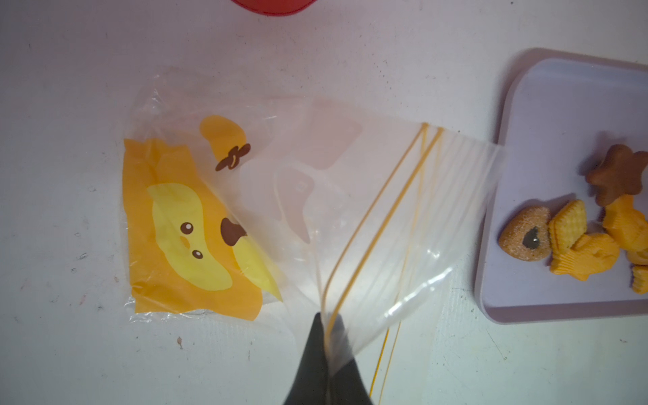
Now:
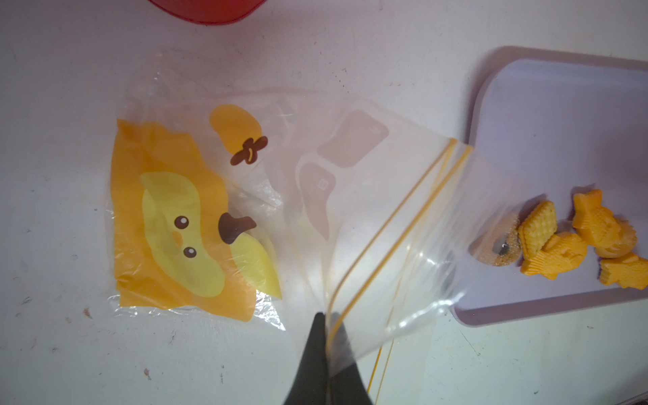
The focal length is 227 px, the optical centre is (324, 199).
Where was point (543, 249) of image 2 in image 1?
[573, 248]
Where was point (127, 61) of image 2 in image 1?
[197, 44]
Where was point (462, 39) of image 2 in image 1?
[494, 39]
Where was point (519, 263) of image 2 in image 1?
[548, 263]
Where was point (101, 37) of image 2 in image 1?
[178, 23]
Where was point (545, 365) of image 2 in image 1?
[576, 377]
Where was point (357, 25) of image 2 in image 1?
[399, 22]
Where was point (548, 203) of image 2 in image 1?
[578, 201]
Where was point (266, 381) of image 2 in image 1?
[292, 364]
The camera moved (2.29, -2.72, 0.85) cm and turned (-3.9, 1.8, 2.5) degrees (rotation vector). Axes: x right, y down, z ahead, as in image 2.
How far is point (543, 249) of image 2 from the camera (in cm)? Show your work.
In image 1: (573, 248)
Lens distortion: small
With the camera's turn undone = (573, 248) rotated by (3.9, -1.8, -2.5) degrees = (557, 220)
Shift in y = 220 − 249 = -29 px
Pixels from centre = 220 − 199 = 21 px
Depth = (focal length × move down − pixels from centre × move ahead) ÷ shift = (227 × (-2.72) − 21 × 0.85) ÷ (-29) = (-617.44 − 17.85) ÷ (-29) = -635.29 ÷ (-29) = 21.9 cm
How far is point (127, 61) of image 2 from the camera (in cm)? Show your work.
In image 1: (197, 44)
Lens distortion: small, but non-square pixels can throw off triangulation
Depth by eye ≈ 13.5 cm
